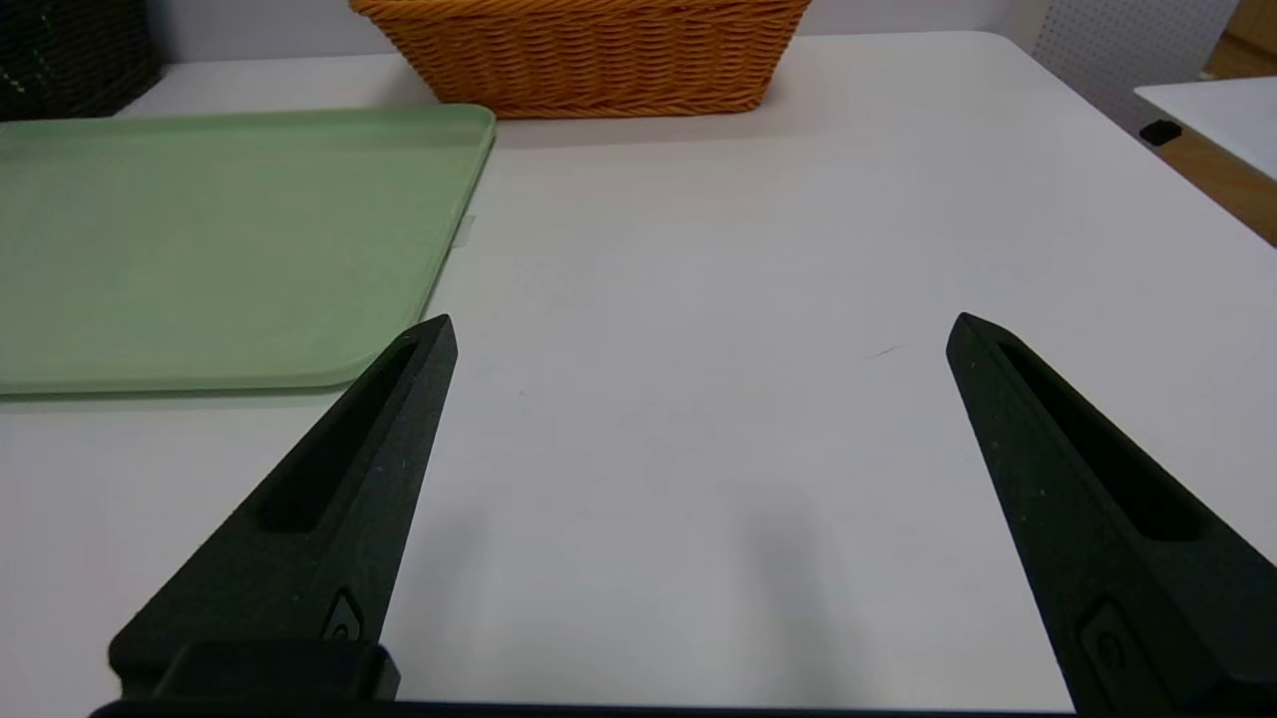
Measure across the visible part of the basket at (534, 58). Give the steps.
Real span ≈ 23.9 cm
Edges: (406, 58), (779, 58)
Span in pixels = 779 - 406 = 373 px
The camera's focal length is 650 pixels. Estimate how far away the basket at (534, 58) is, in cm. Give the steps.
Depth = focal length * real span / span in pixels = 650 * 23.9 / 373 = 41.6 cm
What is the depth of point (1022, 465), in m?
0.10
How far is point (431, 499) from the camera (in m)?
0.21
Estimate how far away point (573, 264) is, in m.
0.32
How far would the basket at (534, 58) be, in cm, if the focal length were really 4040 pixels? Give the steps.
Depth = focal length * real span / span in pixels = 4040 * 23.9 / 373 = 258.9 cm
